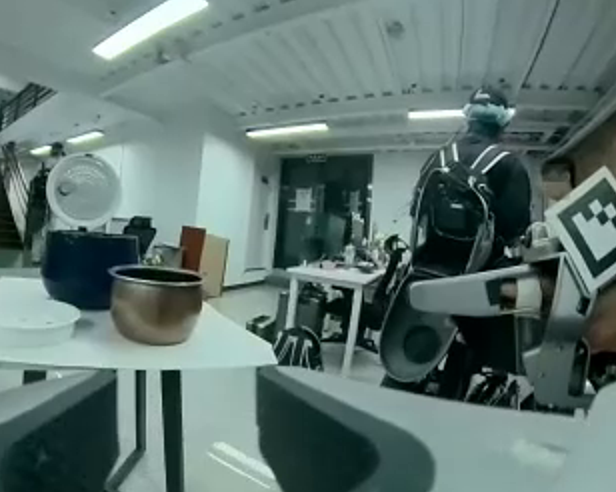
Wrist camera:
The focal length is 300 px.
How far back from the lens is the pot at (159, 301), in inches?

Around 20.9in.

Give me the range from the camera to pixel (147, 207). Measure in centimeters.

The camera is 418.7cm from pixel (147, 207).

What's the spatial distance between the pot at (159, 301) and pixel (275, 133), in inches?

That's roughly 155.6in.

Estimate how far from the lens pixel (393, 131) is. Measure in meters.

Close to 4.559m.

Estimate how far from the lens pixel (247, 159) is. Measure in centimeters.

That's 490.4cm.

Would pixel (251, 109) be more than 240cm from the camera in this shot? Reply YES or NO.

YES

